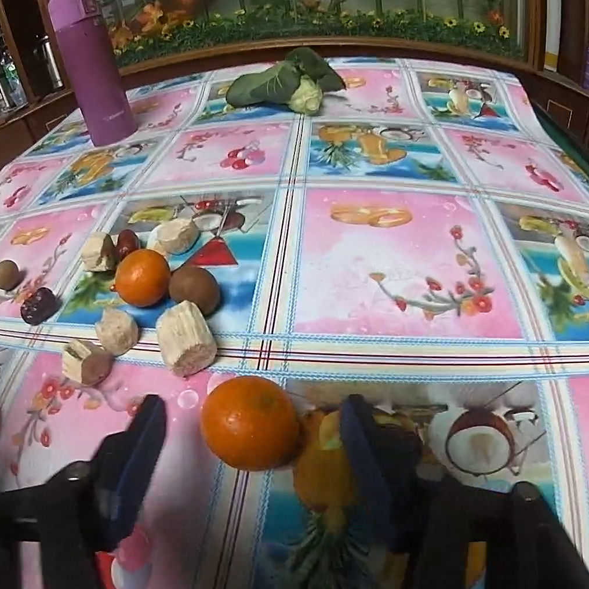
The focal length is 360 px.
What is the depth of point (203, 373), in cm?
16.2
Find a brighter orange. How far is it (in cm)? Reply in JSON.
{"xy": [250, 426], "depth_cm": 11.2}
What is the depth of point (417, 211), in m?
0.22
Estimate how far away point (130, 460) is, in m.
0.08
